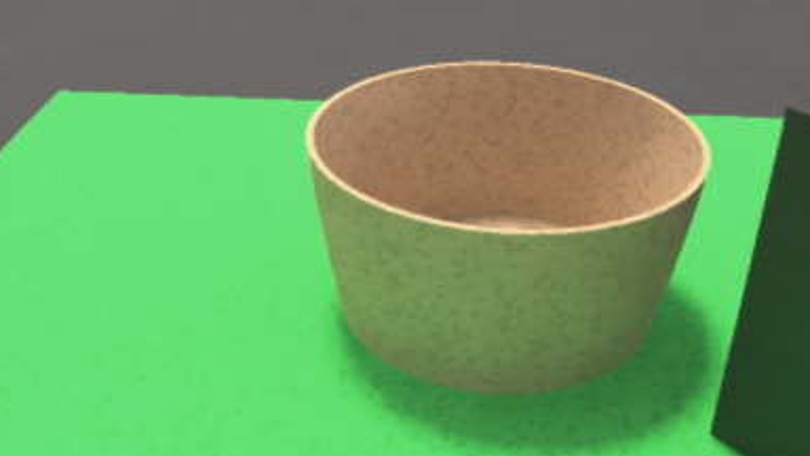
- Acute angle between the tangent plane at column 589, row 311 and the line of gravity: 9°
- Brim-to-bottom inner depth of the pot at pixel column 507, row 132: 53 mm
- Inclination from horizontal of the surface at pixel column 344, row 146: 83°
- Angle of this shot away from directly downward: 60°
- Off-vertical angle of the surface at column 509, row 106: 7°
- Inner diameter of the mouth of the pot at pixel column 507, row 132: 108 mm
